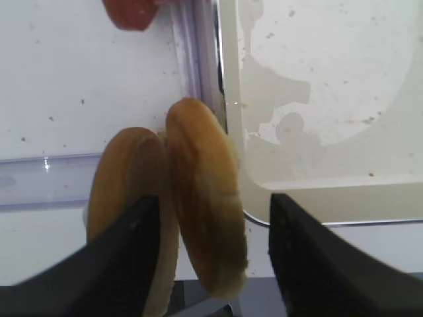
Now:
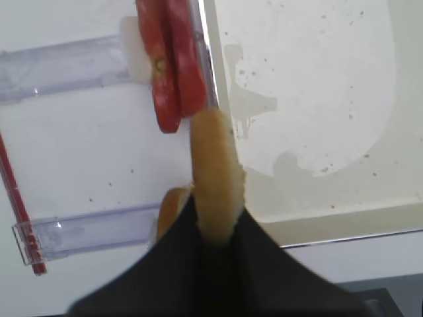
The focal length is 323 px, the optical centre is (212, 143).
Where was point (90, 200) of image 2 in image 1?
[23, 139]
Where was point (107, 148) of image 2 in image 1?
[44, 64]
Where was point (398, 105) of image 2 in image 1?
out of view
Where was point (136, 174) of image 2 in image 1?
[88, 106]
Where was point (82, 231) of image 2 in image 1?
[14, 182]
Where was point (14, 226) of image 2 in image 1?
out of view
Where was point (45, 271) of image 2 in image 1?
out of view
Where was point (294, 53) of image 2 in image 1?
out of view
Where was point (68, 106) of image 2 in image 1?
out of view
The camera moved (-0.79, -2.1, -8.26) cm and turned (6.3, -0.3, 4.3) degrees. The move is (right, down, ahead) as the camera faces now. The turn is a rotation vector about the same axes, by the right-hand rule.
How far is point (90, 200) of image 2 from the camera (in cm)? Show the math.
In image 1: (23, 139)
Lens distortion: small
Corrected for the turn = (23, 139) rotated by (-6.3, 0.3, -4.3) degrees = (25, 189)
Parallax in x = 25 - 90 = -65 px
Pixels from centre = 25 - 212 = -187 px
Depth = (focal length * move right - pixels from centre * move ahead) / parallax = (323 * (-0.79) - (-187) * (-8.26)) / (-65) = (-255.17 - 1544.62) / (-65) = -1799.79 / (-65) = 27.7 cm
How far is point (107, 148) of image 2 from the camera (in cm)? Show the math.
In image 1: (44, 64)
Lens distortion: small
Corrected for the turn = (44, 64) rotated by (-6.3, 0.3, -4.3) degrees = (45, 113)
Parallax in x = 45 - 107 = -62 px
Pixels from centre = 45 - 212 = -167 px
Depth = (focal length * move right - pixels from centre * move ahead) / parallax = (323 * (-0.79) - (-167) * (-8.26)) / (-62) = (-255.17 - 1379.42) / (-62) = -1634.59 / (-62) = 26.4 cm
